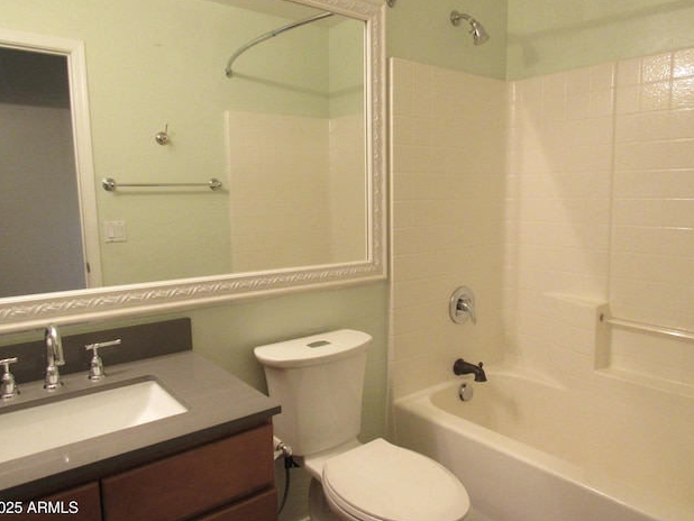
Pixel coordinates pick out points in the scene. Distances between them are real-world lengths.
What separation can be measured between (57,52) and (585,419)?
232 centimetres

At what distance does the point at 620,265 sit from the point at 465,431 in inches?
38.5

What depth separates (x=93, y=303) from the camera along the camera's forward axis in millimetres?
1393

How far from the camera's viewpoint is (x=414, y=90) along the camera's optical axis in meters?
2.04

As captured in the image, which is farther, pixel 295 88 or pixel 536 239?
pixel 536 239

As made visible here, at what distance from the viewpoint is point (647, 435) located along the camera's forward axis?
1.98 m

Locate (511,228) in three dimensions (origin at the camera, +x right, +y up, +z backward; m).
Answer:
(0.80, 0.16, -2.48)

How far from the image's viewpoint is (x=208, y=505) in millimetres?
1123

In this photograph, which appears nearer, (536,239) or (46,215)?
(46,215)

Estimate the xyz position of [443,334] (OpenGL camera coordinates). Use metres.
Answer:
(0.42, -0.32, -2.24)

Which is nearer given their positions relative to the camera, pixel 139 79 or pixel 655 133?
pixel 139 79

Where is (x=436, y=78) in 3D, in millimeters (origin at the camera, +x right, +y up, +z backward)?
(370, 756, -2115)

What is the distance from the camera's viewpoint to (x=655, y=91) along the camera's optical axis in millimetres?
1965

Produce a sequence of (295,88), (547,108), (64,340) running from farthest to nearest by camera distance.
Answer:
1. (547,108)
2. (295,88)
3. (64,340)

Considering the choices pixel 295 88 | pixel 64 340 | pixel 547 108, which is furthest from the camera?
pixel 547 108

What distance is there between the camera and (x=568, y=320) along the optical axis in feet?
7.36

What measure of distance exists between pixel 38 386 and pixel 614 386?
6.74 ft

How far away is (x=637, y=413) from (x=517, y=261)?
82 centimetres

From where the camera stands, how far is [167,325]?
1516 millimetres

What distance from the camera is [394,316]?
6.77ft

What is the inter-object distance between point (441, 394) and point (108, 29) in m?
1.80

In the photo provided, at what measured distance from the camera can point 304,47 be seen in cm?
186

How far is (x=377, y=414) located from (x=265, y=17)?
155 centimetres
